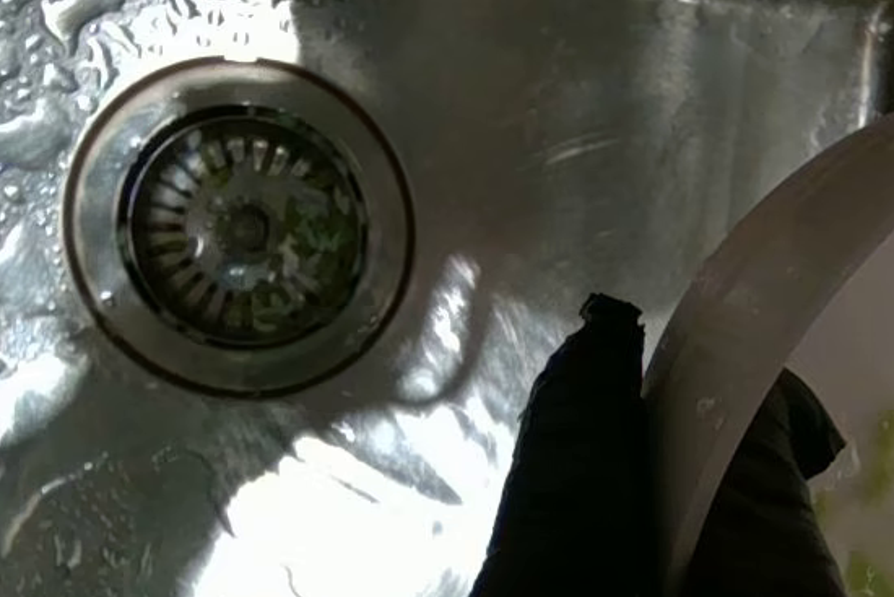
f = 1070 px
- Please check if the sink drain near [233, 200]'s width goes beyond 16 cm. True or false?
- false
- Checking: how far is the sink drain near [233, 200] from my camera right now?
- 36.6 cm
